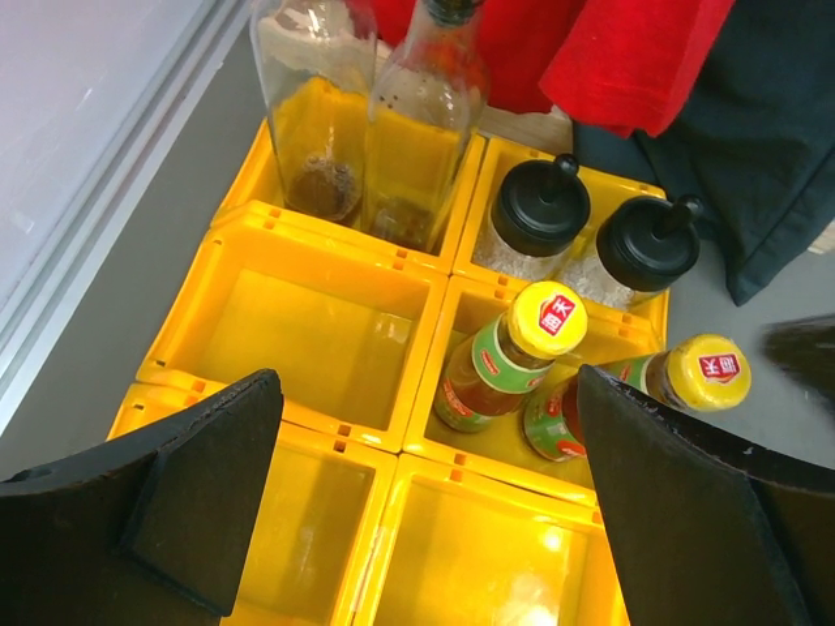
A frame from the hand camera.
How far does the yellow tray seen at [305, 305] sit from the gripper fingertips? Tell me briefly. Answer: 267 mm away.
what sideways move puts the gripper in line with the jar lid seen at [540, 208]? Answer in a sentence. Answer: It's 72 mm right.
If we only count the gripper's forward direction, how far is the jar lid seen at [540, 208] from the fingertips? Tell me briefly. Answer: Estimated 181 mm.
